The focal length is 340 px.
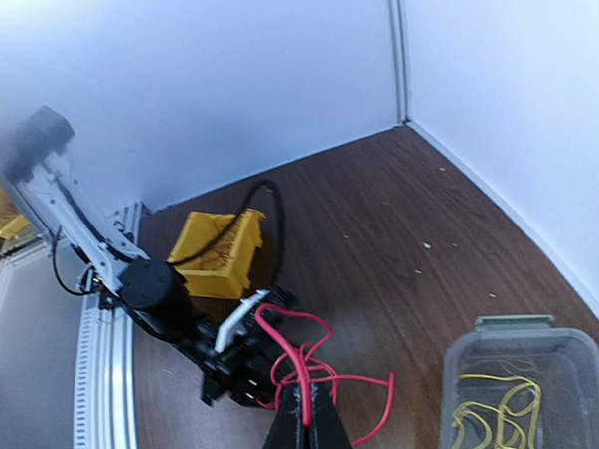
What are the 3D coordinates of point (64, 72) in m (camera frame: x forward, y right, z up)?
(0.529, -0.488, 0.313)

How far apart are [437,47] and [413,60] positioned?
0.366 ft

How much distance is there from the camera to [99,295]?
584 mm

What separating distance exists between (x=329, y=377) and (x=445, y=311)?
0.189 meters

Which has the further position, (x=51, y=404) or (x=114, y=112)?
(x=114, y=112)

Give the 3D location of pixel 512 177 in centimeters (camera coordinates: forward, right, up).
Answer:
(53.1, 39.1, 8.5)

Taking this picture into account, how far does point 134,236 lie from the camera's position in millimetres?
701

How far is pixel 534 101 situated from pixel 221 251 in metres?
0.595

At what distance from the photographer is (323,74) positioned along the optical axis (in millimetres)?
722

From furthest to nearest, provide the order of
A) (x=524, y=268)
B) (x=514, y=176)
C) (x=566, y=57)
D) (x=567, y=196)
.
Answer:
1. (x=514, y=176)
2. (x=524, y=268)
3. (x=567, y=196)
4. (x=566, y=57)

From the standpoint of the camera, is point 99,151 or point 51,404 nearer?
point 51,404

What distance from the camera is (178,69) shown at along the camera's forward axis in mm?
620

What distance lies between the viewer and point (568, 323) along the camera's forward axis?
370 mm

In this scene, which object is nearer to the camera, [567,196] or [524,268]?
[567,196]

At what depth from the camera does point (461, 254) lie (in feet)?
1.653

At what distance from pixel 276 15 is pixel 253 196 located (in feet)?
1.283

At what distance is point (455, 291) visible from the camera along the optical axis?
1.517 ft

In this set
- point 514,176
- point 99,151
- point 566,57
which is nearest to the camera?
point 566,57

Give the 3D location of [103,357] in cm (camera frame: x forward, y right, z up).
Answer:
(48.9, -34.1, -23.3)

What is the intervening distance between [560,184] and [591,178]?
0.066 meters

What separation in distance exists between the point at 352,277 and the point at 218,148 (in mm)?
454

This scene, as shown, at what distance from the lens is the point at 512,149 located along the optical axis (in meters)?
0.506

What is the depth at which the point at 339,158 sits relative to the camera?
75.1cm
